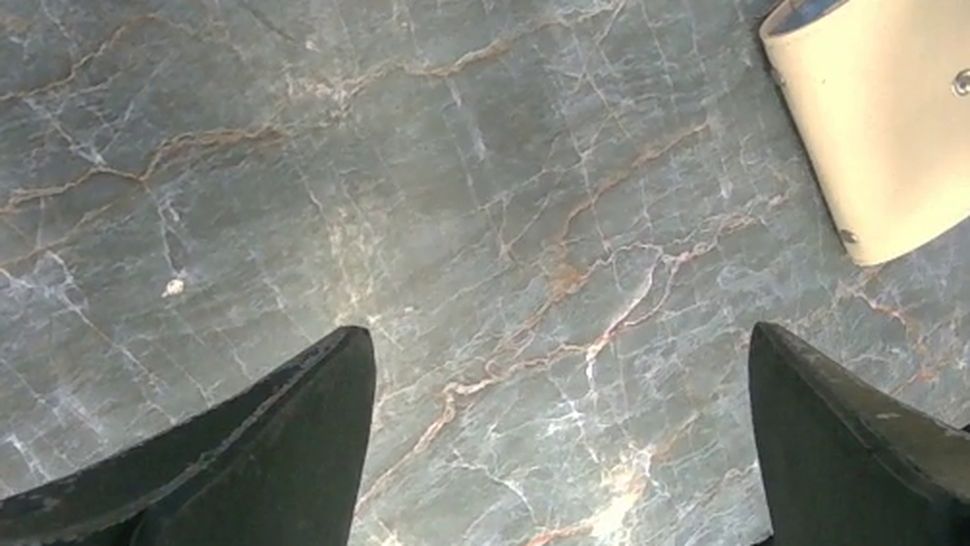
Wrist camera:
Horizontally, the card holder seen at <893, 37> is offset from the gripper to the right.
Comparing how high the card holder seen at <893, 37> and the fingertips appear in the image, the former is higher.
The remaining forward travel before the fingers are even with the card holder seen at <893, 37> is 132 millimeters.
